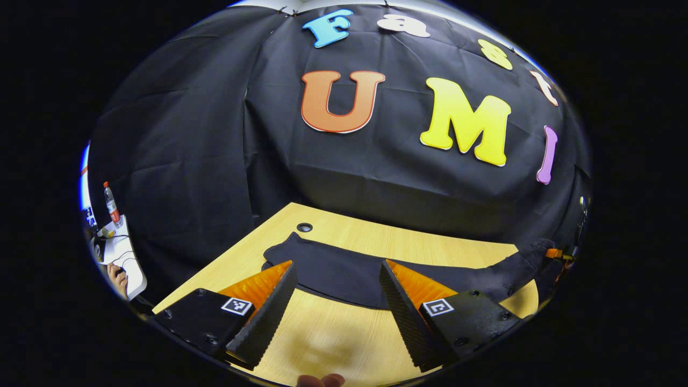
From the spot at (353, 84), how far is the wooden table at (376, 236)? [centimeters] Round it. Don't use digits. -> sixty-one centimetres
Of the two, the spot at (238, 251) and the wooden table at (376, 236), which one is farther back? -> the wooden table at (376, 236)
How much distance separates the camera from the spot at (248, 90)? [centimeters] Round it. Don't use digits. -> fifty-two centimetres
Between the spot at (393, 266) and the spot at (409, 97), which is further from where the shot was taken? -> the spot at (409, 97)
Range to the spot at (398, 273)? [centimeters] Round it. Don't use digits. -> twelve centimetres
